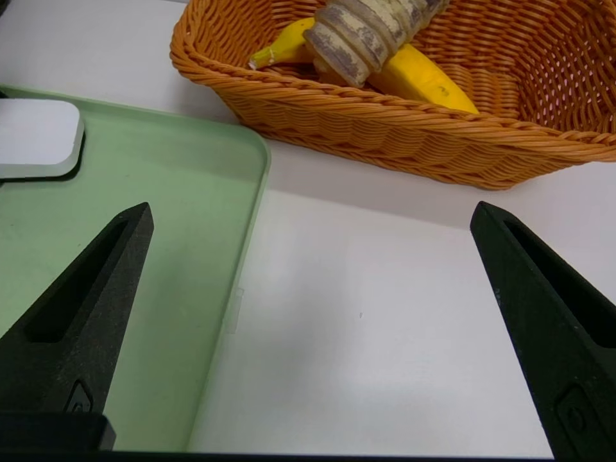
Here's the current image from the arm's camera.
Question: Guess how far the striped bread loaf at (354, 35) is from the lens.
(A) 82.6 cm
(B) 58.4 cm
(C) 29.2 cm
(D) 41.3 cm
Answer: C

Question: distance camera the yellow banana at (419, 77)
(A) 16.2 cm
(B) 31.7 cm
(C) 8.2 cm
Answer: B

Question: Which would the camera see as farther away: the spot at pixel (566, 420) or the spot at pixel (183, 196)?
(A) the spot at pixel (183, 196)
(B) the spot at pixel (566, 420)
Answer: A

